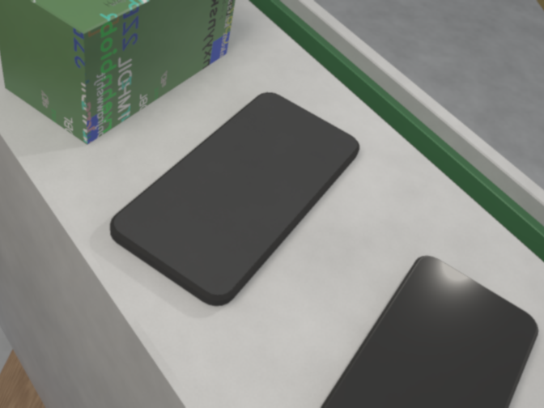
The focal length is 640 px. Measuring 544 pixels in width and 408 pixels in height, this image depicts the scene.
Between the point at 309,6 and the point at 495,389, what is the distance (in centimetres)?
34.1

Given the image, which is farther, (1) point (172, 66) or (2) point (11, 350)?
(2) point (11, 350)

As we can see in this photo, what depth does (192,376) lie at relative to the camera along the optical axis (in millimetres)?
277

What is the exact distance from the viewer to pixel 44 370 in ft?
1.75

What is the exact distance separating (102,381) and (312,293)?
145mm

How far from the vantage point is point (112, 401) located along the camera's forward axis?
0.37 m

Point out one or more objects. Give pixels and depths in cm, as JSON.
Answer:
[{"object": "phone", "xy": [235, 197], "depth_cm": 33.9}]

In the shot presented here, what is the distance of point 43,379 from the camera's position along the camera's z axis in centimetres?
55.7

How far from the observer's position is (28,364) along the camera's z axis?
1.953ft

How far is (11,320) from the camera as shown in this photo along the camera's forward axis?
578 millimetres

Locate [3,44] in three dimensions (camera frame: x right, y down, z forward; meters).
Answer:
(-0.146, -0.087, 0.346)

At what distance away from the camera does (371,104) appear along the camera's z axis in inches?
19.37

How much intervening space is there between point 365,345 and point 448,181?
0.14 m

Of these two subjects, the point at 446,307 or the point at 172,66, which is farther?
the point at 172,66

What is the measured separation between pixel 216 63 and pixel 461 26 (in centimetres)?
94.6

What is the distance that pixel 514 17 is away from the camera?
1.31 m

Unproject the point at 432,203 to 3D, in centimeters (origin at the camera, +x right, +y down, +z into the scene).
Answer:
(9.4, 0.0, 37.7)
